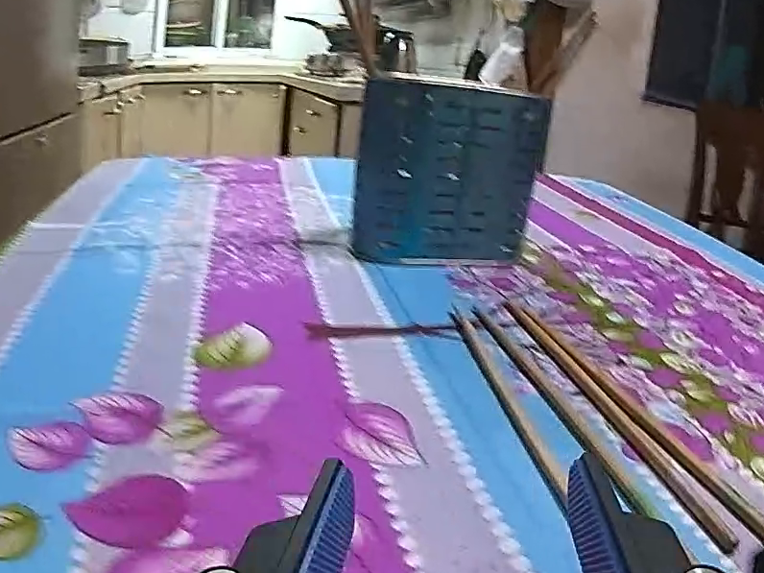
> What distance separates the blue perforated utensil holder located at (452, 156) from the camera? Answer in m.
It's 0.432 m away.
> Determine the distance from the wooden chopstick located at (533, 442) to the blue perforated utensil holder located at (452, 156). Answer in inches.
approx 9.8 in
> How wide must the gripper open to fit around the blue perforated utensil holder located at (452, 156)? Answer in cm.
About 13.9 cm across.
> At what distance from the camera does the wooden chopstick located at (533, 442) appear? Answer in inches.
Looks like 10.2 in.
